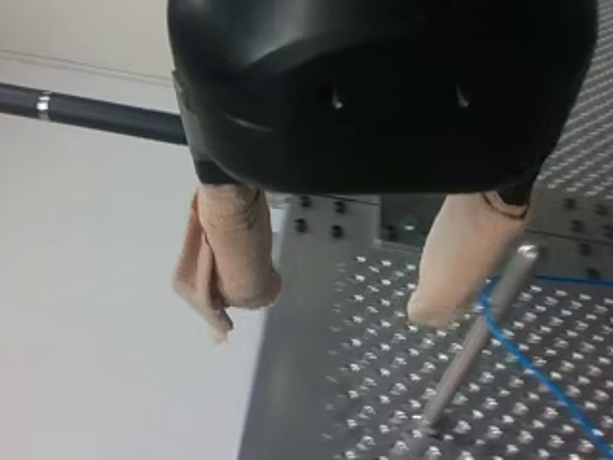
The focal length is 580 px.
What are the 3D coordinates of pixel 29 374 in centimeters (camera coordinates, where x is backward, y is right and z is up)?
(-105.6, -49.9, -26.1)

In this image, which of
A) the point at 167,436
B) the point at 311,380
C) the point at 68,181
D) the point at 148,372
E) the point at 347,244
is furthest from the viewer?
the point at 68,181

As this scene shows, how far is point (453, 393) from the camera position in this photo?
1.072 ft

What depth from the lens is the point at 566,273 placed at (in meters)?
0.47

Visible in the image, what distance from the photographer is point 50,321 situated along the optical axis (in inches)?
45.12

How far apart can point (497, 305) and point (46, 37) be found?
183.5 centimetres

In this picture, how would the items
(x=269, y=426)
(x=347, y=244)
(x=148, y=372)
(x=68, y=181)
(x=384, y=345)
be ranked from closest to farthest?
(x=269, y=426) < (x=384, y=345) < (x=347, y=244) < (x=148, y=372) < (x=68, y=181)

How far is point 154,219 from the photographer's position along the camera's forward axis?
139.1 centimetres

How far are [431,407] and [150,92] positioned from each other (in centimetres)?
163.1

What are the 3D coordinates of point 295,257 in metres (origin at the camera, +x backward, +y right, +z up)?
(-0.443, -0.008, -0.021)

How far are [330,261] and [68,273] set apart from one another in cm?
95.2

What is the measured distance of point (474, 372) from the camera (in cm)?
39.0

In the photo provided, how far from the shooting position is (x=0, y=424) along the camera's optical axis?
980mm

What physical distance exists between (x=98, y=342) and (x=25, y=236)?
0.34 meters

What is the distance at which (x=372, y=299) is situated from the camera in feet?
1.39

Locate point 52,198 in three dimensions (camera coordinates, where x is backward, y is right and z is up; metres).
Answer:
(-1.395, -0.600, 0.074)

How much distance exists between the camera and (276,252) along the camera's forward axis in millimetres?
446

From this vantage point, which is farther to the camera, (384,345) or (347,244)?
(347,244)

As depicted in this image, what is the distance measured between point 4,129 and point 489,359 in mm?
1526

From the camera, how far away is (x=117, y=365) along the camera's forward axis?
3.580ft

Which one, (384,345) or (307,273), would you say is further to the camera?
(307,273)

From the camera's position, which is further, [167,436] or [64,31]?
[64,31]

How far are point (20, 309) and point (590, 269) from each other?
1.06 meters
